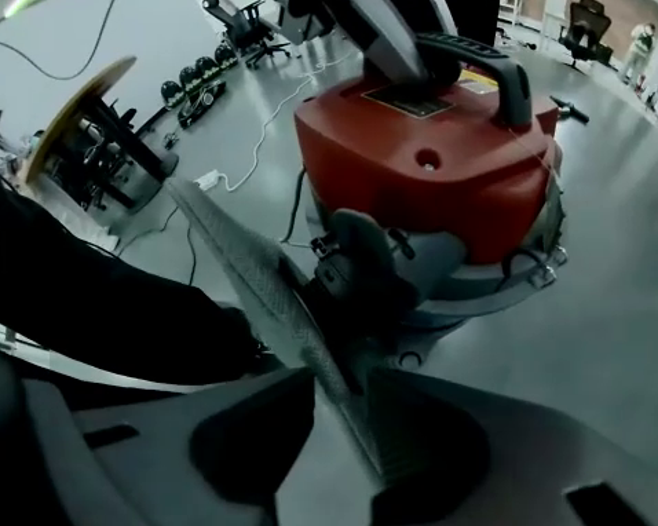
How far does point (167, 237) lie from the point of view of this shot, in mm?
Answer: ~882 mm.
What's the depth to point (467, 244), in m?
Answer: ~0.119 m.
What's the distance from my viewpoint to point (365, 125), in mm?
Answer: ~114 mm.
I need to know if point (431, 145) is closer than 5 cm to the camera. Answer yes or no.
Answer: No.
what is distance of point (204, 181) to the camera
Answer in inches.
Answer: ~36.6 in.
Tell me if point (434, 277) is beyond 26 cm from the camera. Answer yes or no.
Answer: No.
